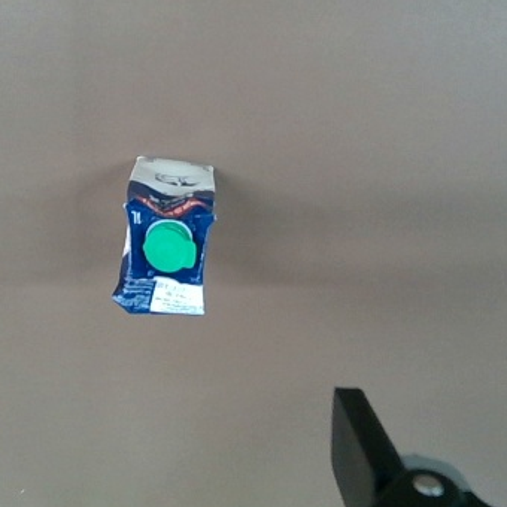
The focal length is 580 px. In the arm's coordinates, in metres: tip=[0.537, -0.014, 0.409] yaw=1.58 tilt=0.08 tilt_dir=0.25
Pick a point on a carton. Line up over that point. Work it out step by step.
Carton: pixel (166, 255)
Where the gripper would land: (180, 209)
Offset right in the picture ≈ -0.009 m
Offset up in the picture ≈ -0.025 m
Picture right, in the arm's axes = (cos(yaw), sin(yaw)) = (cos(1.58), sin(1.58)) = (-0.009, 1.000)
Picture up, in the arm's axes = (-sin(yaw), cos(yaw)) = (-1.000, -0.009)
Move = offset right × picture right + offset up × picture up = -0.009 × (-0.009, 1.000) + (-0.025) × (-1.000, -0.009) = (0.025, -0.009) m
Goal = tip + move = (0.537, -0.014) + (0.025, -0.009) = (0.562, -0.023) m
Distance to move = √(0.025² + (-0.009)²) = 0.027 m
Lined up before the move (within 0.02 m)? 0.027 ≥ 0.02, so no
